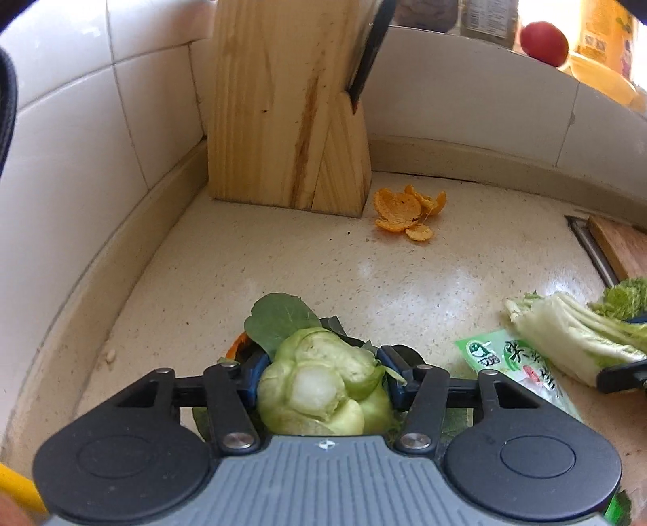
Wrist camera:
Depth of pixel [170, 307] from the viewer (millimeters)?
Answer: ~197mm.
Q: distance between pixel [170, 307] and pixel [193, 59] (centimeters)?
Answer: ~26.4cm.
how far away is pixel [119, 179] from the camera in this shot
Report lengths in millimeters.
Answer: ~196mm.
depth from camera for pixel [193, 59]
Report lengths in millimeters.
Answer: ~241mm.
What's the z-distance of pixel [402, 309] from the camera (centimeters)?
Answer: ~19.2cm.
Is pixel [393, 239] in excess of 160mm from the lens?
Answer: Yes.
